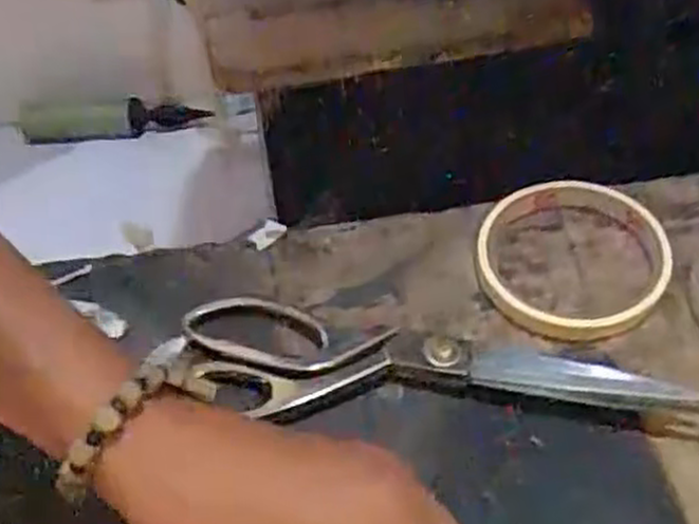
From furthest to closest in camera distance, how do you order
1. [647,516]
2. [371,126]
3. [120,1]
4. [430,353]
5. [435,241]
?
[120,1], [371,126], [435,241], [430,353], [647,516]

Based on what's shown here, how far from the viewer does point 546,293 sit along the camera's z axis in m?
0.43

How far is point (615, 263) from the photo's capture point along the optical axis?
43.5cm

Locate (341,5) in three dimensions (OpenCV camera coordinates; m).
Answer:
(-0.005, -0.157, 0.517)

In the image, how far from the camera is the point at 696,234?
1.434 feet

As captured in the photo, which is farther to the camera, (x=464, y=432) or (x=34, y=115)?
(x=34, y=115)

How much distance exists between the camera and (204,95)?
1.19 meters

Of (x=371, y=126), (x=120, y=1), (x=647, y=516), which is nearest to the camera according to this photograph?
(x=647, y=516)

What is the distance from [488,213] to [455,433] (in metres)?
0.12

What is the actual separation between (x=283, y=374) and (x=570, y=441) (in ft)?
0.41

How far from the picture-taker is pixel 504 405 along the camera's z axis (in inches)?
14.67

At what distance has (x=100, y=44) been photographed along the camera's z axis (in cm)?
116.6

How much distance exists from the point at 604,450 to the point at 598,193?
144 mm

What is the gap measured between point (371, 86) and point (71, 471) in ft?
1.20

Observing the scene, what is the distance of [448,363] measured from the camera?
0.38m

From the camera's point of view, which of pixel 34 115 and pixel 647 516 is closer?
pixel 647 516

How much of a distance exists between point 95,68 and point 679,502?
1.07m

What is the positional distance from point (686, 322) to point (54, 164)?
3.024ft

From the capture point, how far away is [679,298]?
416 millimetres

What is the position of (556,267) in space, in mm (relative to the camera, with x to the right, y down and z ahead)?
(104, 3, 435)

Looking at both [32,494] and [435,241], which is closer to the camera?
[32,494]

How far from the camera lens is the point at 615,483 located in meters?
0.35

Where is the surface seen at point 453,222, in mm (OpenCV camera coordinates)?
(54, -21, 445)
